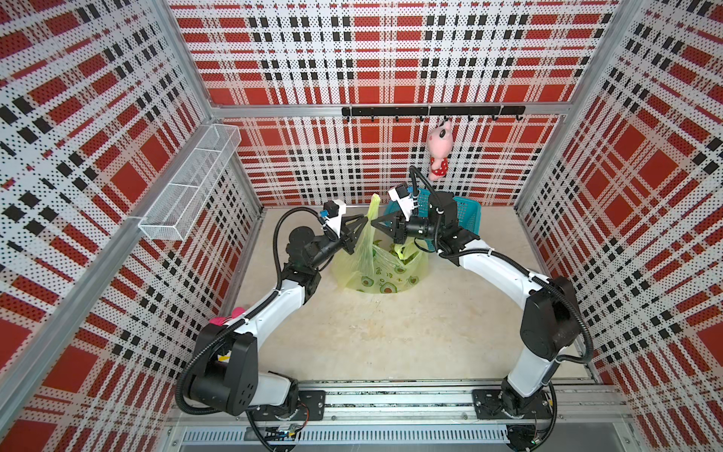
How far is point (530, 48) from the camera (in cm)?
79.3
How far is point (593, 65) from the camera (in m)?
0.810
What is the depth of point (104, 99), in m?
0.578
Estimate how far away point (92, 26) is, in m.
0.556
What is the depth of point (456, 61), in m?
0.820
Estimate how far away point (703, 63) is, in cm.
56.4
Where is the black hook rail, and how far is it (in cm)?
(396, 111), 89.7 cm
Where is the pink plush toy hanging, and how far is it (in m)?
(440, 137), 0.920 m
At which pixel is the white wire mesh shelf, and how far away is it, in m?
(175, 210), 0.712 m
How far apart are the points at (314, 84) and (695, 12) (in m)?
0.909
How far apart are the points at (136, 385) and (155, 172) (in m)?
0.516
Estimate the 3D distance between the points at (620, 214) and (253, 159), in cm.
121.9
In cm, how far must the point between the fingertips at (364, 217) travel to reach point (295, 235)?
21.1
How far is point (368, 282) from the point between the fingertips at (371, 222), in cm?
22.8
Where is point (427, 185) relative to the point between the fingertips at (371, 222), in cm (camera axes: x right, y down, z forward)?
12.3, -7.0, -18.1
